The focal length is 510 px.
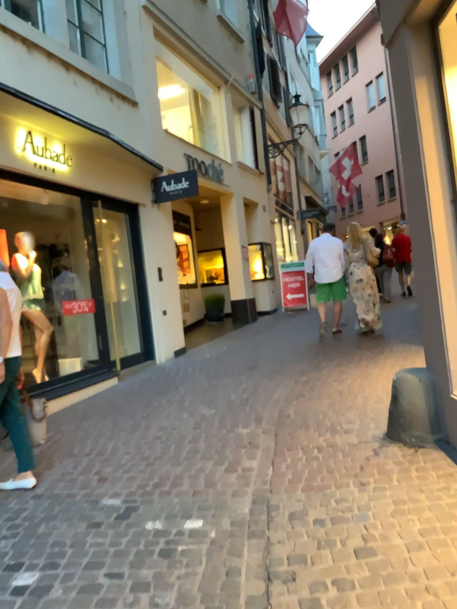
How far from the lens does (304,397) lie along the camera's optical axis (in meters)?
4.83

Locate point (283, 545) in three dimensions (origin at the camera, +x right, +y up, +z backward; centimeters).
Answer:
(26, -116, -240)

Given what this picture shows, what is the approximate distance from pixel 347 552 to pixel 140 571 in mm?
928

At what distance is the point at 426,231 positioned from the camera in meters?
3.24

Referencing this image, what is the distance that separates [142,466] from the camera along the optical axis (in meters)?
3.52

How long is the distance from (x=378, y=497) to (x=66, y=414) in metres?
3.28

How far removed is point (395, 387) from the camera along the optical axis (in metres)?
3.47

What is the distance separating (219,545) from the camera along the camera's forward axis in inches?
96.9

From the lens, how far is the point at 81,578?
7.43 ft

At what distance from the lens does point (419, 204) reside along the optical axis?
126 inches

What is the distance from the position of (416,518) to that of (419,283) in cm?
153

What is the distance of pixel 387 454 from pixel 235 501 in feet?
3.44

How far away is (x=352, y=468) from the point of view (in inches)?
123

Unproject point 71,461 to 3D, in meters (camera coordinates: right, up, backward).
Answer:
(-1.14, -1.19, -3.73)

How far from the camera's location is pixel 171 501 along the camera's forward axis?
9.68 feet

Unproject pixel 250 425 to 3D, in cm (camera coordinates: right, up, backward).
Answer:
(18, -105, -420)
